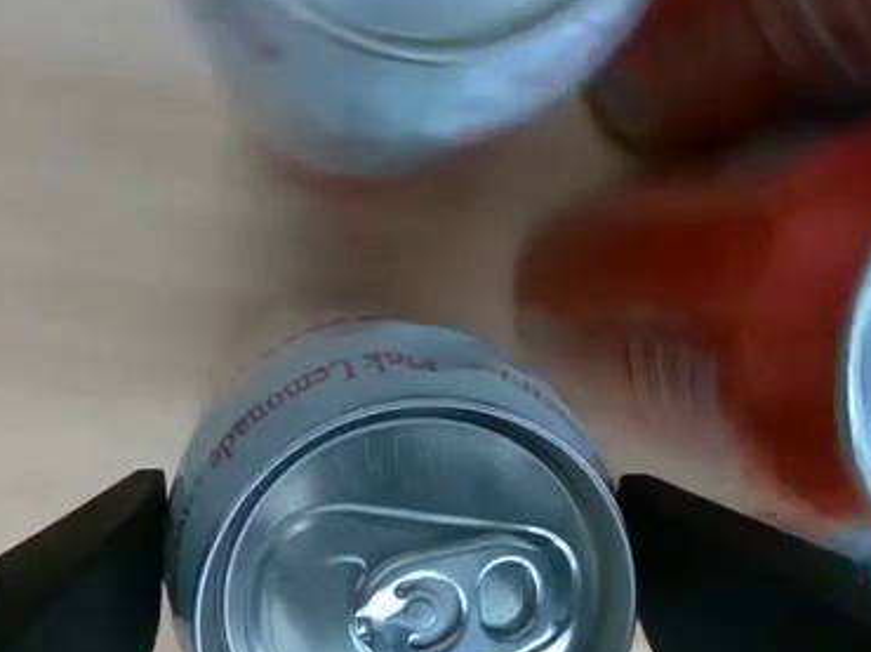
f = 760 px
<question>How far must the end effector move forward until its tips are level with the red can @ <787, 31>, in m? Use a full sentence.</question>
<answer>The forward distance from the fingertips along the approach axis to the red can @ <787, 31> is 0.042 m.</answer>
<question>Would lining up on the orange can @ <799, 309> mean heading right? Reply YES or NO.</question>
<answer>YES.</answer>
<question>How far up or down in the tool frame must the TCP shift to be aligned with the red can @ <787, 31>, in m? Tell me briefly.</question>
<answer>Move the gripper 0.065 m up.</answer>
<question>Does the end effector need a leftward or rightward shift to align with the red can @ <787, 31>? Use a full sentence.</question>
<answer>To line up with the red can @ <787, 31>, the gripper must shift right.</answer>
